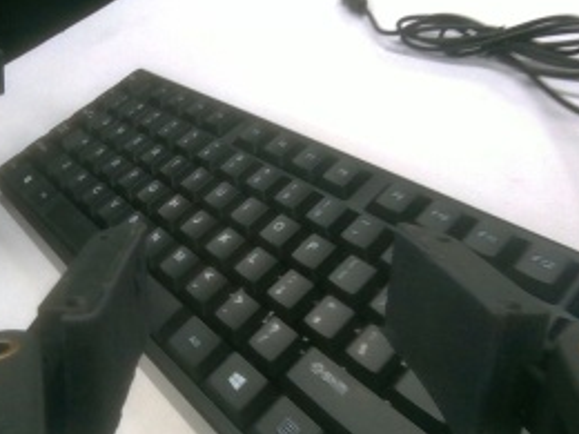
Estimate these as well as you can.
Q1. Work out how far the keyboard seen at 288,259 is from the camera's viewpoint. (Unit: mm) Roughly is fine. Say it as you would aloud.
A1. One hundred ninety-three millimetres.

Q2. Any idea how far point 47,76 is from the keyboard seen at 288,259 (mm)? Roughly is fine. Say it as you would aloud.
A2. Three hundred fourteen millimetres.

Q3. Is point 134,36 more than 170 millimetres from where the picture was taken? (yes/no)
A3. Yes.

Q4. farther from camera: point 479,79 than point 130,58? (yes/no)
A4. No.

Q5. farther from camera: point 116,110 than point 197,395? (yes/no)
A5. Yes.

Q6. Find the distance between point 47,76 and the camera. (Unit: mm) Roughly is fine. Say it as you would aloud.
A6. Three hundred eighty-nine millimetres.

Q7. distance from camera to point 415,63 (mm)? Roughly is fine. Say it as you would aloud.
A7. Three hundred five millimetres.

